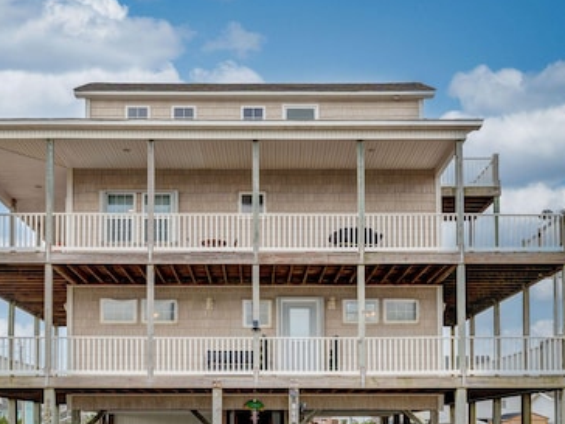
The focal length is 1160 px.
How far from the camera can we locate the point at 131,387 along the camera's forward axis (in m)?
27.0

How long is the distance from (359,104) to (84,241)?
8781 millimetres

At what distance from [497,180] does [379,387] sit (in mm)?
8626

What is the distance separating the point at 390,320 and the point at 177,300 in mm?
5692

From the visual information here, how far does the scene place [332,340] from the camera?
97.4ft

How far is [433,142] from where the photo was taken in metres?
28.4

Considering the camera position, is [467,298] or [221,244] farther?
[467,298]

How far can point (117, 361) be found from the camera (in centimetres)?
2920

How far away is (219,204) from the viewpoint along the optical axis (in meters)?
31.4

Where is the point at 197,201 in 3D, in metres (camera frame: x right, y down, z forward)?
(-2.30, -0.30, 31.48)

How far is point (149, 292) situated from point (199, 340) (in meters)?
3.40

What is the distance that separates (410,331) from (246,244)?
197 inches

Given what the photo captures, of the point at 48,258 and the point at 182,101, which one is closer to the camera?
the point at 48,258

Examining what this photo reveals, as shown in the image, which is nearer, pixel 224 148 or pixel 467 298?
pixel 224 148

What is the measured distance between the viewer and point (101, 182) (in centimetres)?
3148

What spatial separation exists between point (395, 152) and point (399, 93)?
354 centimetres

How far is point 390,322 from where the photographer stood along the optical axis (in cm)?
3084

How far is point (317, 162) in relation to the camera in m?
31.0

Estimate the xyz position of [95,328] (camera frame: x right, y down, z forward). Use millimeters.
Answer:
(-5001, 3111, 30800)

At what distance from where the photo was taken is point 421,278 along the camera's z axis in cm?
3028

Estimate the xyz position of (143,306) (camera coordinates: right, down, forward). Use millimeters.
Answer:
(-3711, 2528, 30834)
